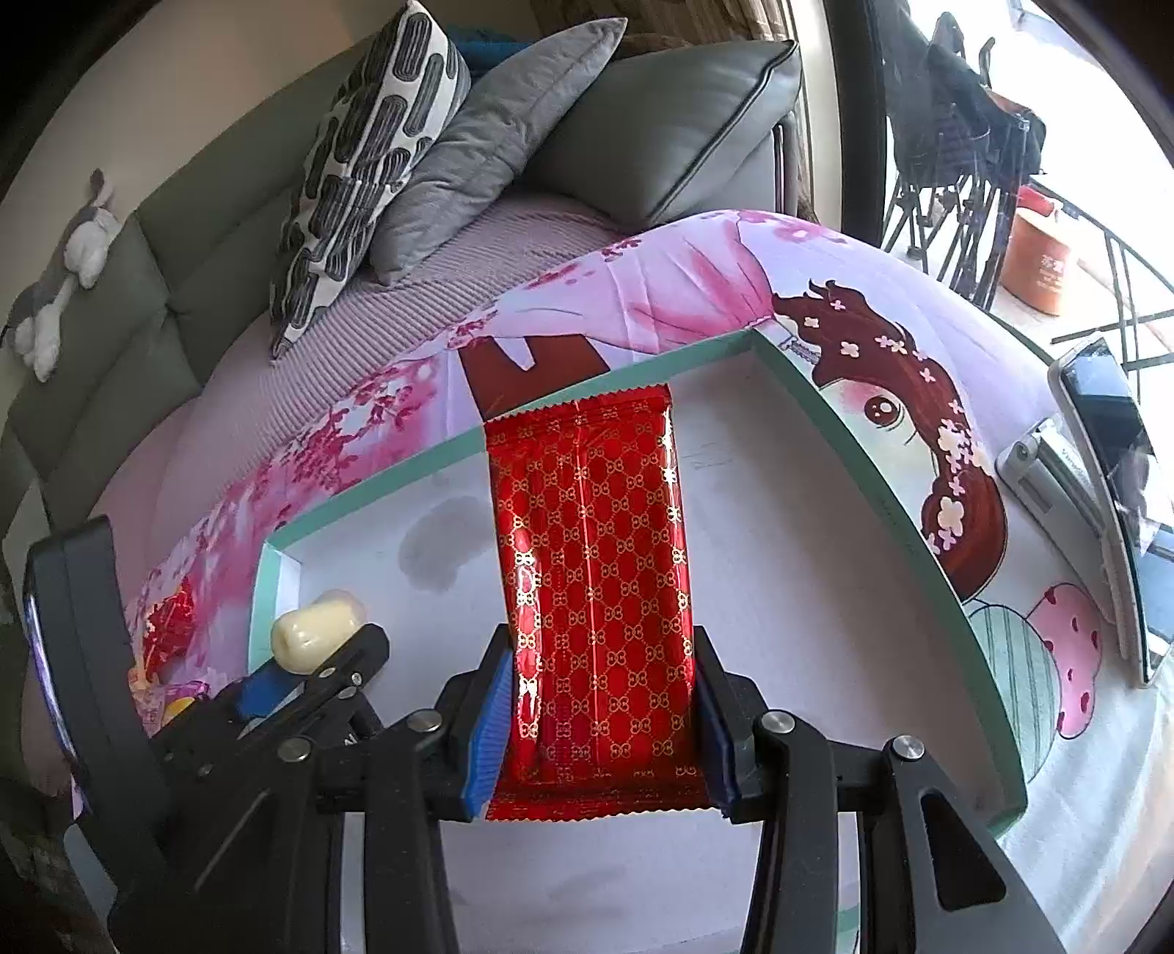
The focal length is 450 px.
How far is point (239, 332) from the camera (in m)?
0.644
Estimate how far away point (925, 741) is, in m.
0.116
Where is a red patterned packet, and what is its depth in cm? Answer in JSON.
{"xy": [580, 475], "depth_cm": 10.9}
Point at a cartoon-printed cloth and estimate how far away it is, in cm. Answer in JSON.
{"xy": [931, 385], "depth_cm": 18.7}
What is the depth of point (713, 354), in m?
0.224
